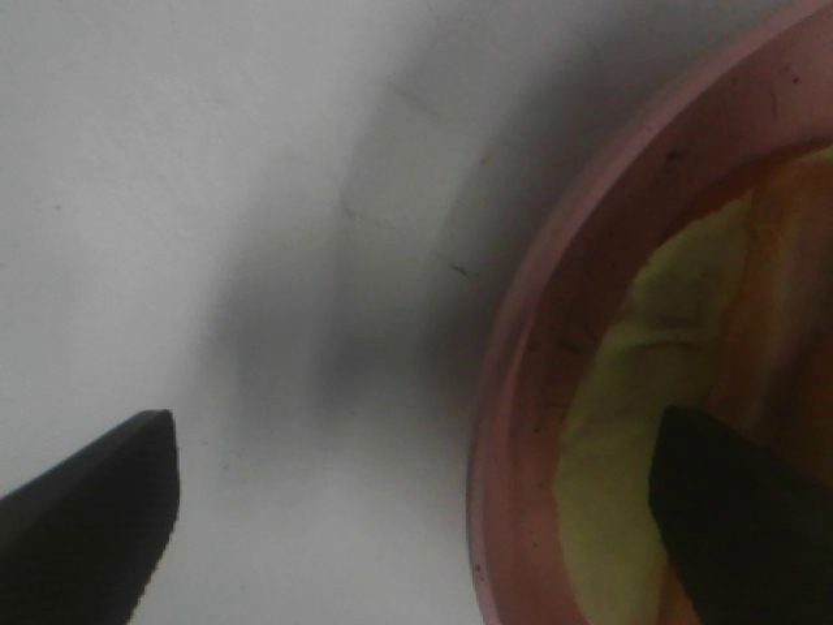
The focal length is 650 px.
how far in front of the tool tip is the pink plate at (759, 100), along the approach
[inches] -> 1.0
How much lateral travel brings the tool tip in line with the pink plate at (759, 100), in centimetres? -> right by 6.5
